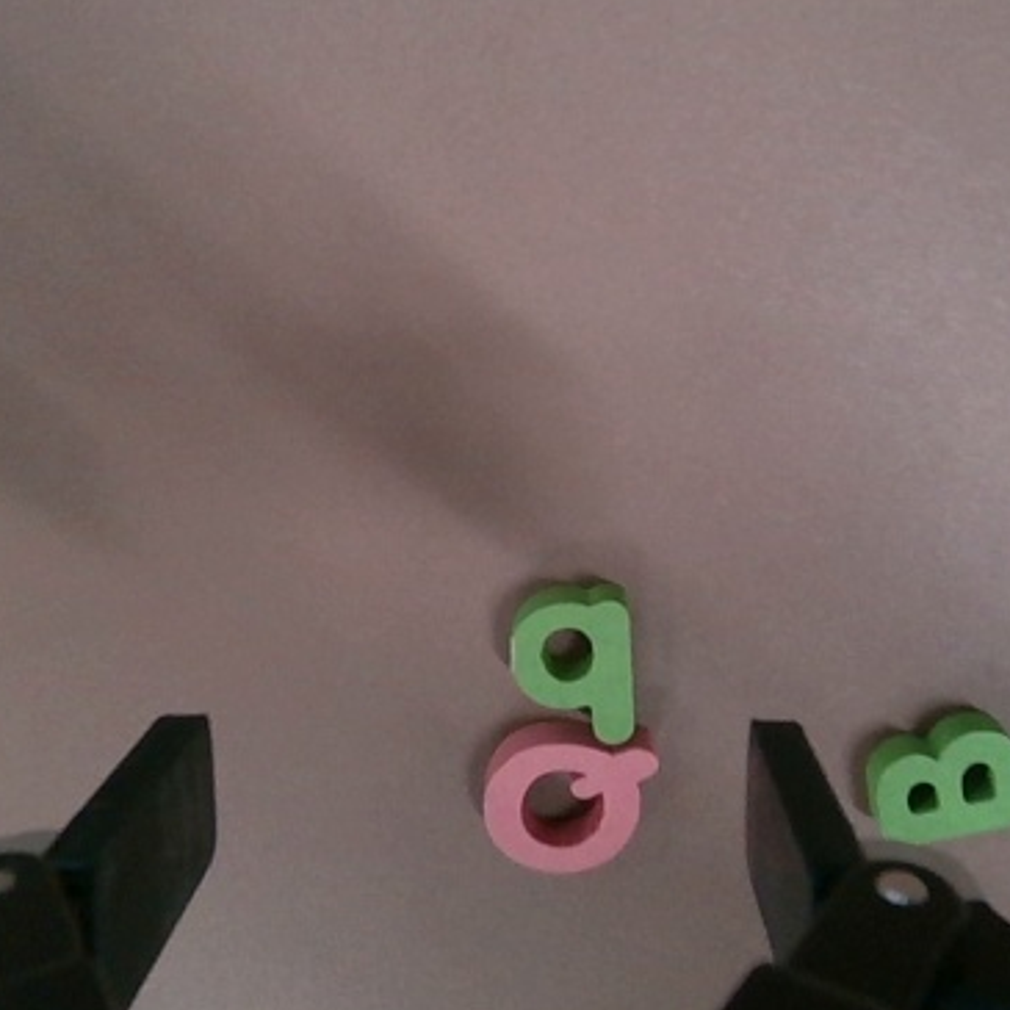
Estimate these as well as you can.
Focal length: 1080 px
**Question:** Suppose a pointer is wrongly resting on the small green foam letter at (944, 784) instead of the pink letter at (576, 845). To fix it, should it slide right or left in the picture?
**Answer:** left

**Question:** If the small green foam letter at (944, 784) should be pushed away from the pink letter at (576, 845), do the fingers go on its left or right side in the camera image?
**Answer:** left

